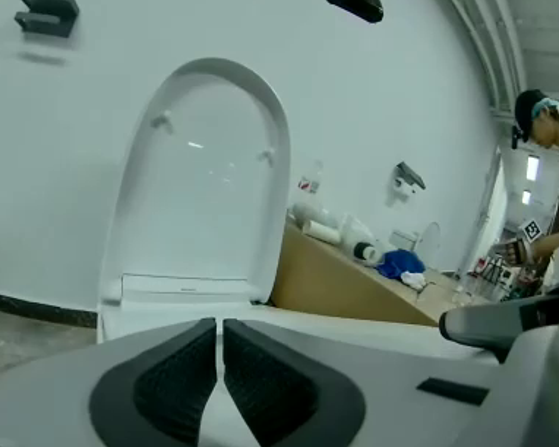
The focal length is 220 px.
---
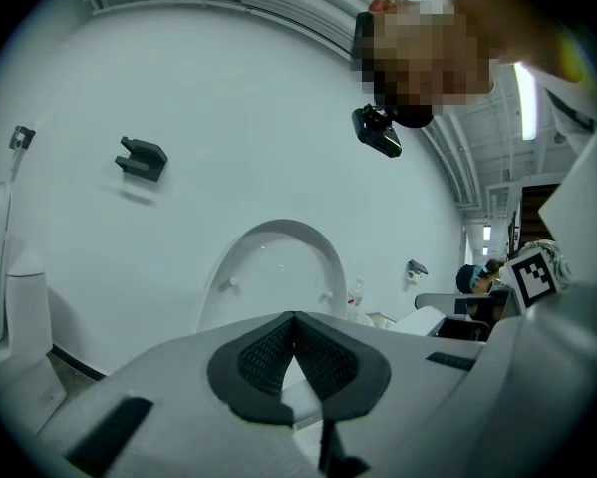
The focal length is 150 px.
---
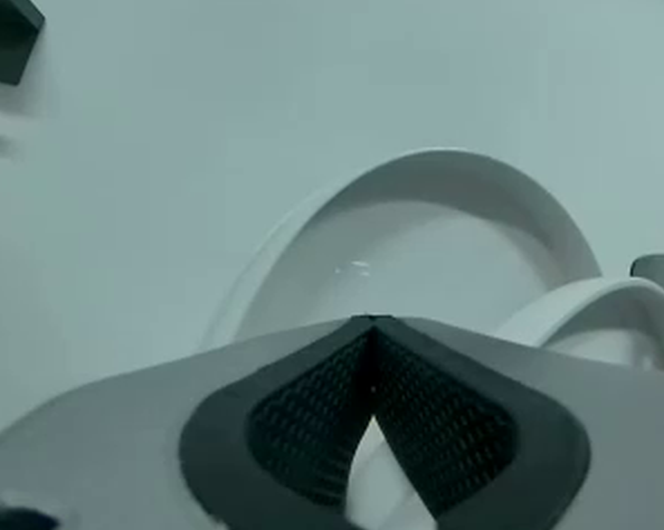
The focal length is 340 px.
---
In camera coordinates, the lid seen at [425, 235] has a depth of 23.0 centimeters.
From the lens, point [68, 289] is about 37.0 centimeters away.
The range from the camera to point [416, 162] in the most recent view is 20.1 centimeters.
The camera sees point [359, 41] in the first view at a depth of 85.4 centimeters.
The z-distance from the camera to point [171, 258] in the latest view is 39.8 centimeters.
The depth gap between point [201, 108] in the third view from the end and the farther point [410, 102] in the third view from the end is 77.9 centimeters.
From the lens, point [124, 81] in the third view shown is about 34.7 centimeters away.
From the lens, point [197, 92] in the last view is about 37.4 centimeters away.
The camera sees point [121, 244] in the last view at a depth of 38.0 centimeters.
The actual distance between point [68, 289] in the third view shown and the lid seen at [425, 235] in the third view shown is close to 40.7 centimeters.
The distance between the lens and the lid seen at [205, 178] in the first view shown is 43.9 centimeters.
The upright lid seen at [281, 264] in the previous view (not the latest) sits 34.7 centimeters from the camera.
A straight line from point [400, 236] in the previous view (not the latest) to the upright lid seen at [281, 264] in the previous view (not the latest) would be 102.2 centimeters long.
